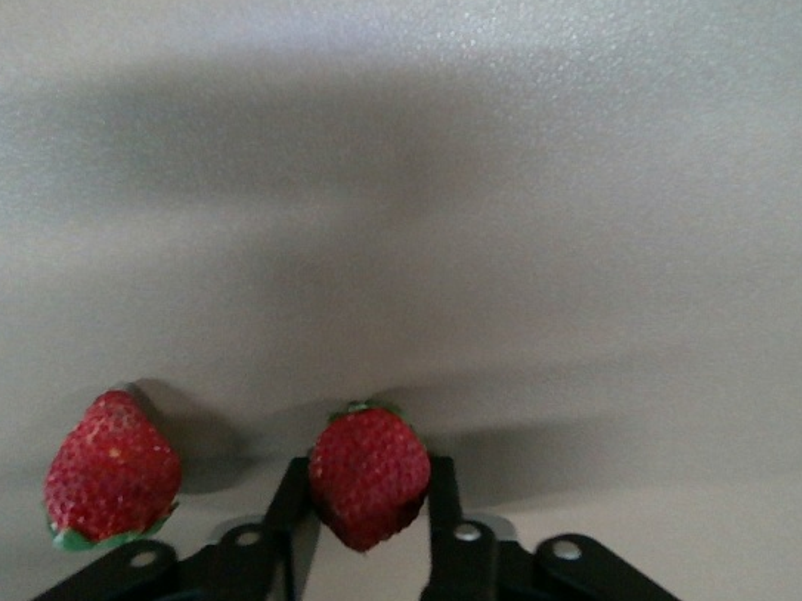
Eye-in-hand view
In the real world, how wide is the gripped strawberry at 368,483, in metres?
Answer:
Something like 0.030 metres.
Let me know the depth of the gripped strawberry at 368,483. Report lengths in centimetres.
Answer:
13.7 centimetres or so.
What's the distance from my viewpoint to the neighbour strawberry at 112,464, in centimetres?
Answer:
Depth: 13.8 centimetres.
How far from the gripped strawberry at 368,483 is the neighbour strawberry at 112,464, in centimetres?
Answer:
That's roughly 6.2 centimetres.
